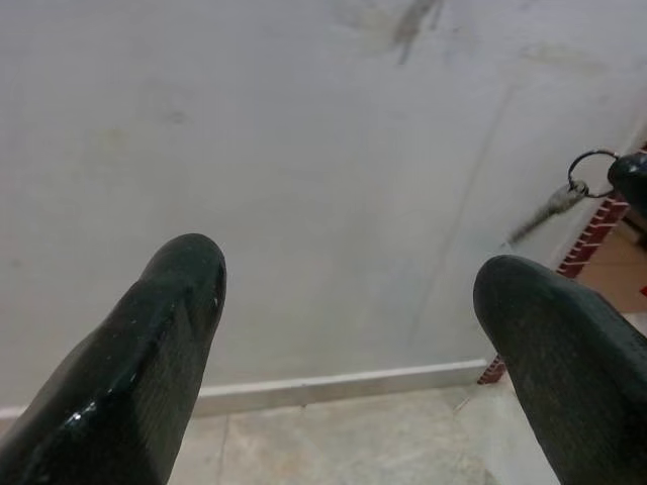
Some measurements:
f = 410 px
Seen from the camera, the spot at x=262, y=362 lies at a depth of 877 mm.
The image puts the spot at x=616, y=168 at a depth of 205 mm.
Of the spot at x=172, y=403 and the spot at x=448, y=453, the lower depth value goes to the spot at x=172, y=403.
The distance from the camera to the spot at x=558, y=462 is 73 mm.
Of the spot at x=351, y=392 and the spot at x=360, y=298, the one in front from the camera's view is the spot at x=360, y=298.
